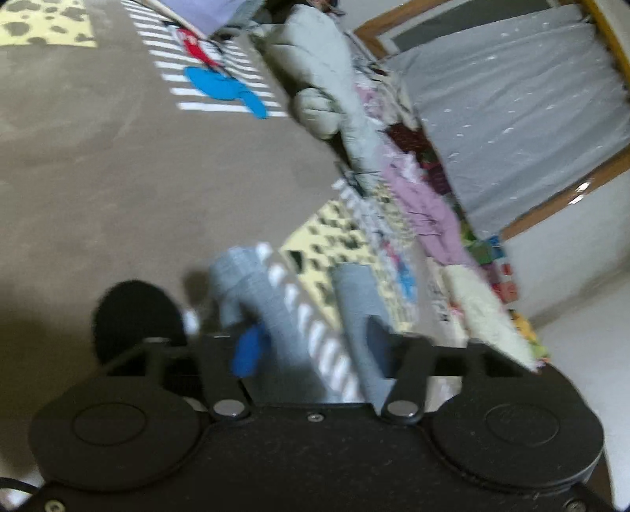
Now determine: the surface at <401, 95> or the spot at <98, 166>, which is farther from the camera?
the surface at <401, 95>
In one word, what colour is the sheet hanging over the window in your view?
Grey
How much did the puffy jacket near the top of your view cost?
Can't tell from a photo
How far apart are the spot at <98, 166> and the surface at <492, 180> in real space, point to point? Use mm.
1690 millimeters
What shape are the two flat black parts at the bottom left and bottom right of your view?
Rounded, like discs
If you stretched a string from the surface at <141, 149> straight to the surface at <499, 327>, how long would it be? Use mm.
1204 millimeters
